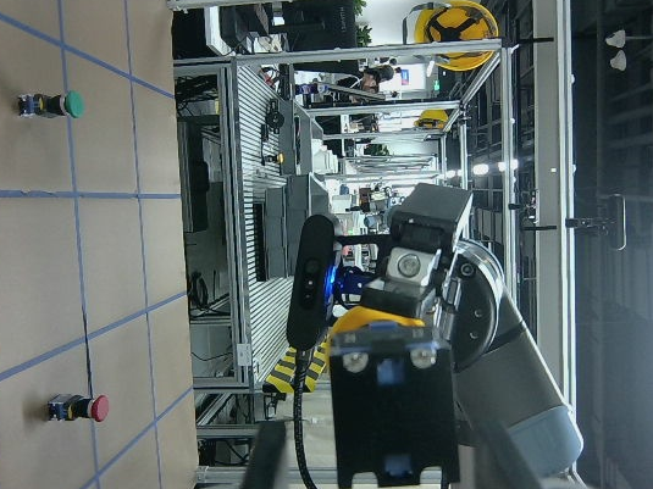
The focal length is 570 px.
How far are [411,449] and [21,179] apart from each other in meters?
0.772

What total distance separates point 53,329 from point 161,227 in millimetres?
448

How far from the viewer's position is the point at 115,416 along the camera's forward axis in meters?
1.045

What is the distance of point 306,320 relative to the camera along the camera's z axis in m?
0.350

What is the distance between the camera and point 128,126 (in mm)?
1138

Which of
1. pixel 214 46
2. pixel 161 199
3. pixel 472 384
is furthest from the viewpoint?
pixel 214 46

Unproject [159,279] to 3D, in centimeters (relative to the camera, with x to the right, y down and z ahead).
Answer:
(-37.1, 7.9, 126.4)

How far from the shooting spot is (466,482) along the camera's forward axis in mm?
436

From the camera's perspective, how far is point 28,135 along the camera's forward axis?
0.826m

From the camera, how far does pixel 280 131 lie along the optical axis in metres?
2.507

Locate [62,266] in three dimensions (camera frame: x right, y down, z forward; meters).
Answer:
(-0.415, 0.035, 0.899)

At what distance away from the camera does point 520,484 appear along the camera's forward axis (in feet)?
0.395

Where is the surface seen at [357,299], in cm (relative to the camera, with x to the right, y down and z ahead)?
(1.9, 3.4, 34.5)

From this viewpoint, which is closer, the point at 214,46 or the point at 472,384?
the point at 472,384

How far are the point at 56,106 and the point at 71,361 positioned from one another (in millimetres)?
398

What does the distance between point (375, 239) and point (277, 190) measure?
75.26 inches

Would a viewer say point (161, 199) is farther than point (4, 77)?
Yes

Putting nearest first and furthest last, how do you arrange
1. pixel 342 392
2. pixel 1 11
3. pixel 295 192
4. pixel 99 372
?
pixel 342 392, pixel 1 11, pixel 99 372, pixel 295 192

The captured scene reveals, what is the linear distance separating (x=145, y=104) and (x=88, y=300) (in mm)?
468

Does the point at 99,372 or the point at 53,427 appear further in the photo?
the point at 99,372

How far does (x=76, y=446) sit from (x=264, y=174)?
4.901 ft

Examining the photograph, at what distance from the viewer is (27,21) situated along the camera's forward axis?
32.51 inches

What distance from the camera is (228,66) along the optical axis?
1.941 meters
